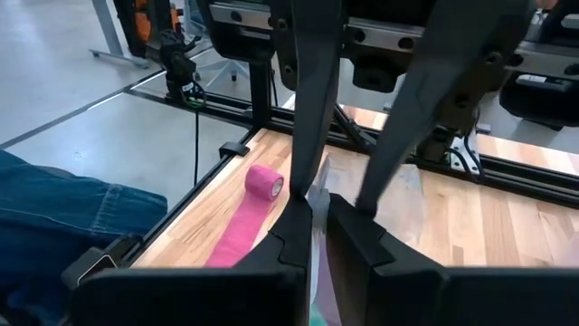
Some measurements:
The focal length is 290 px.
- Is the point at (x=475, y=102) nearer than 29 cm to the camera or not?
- Yes
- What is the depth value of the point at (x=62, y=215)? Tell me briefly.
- 42.8 cm from the camera.
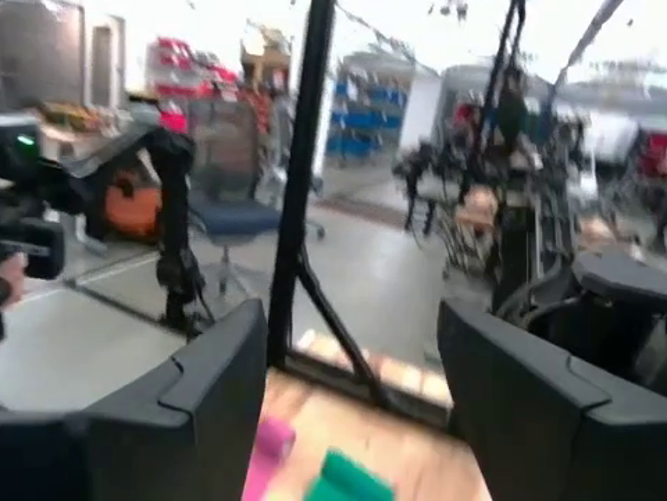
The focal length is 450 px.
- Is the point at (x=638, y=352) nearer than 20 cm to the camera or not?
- No
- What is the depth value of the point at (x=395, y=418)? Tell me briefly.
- 81.9 cm from the camera.
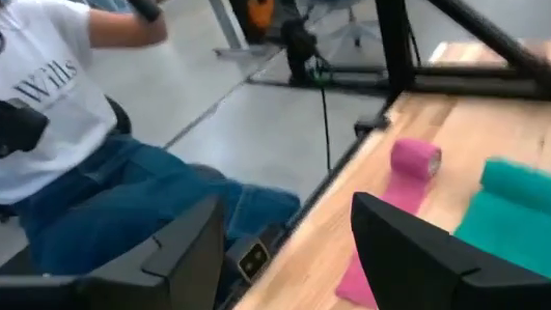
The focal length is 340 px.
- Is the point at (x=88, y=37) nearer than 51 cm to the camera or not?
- No
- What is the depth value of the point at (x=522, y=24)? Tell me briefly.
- 204.8 cm from the camera.
